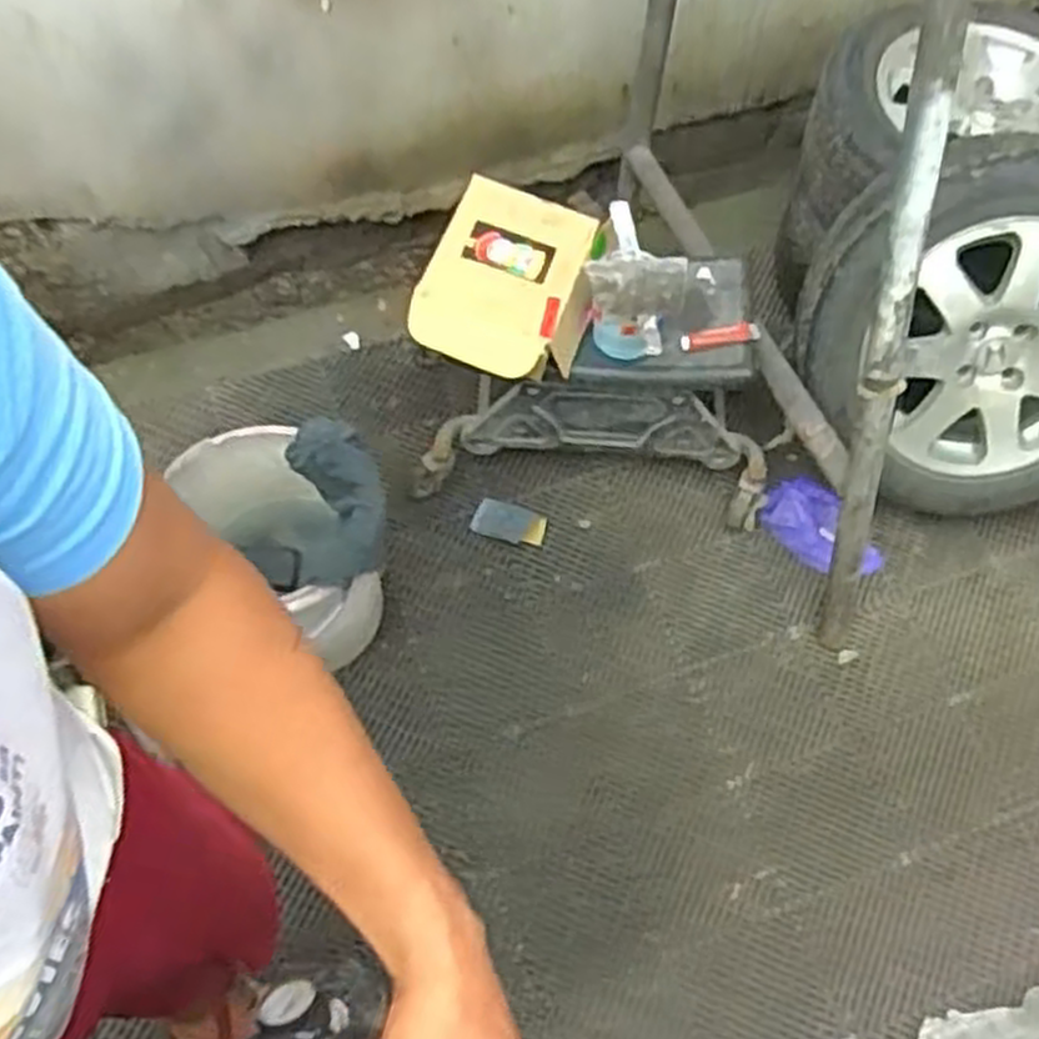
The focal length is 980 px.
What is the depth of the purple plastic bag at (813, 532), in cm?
171.1
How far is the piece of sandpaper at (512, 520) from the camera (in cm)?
170.1
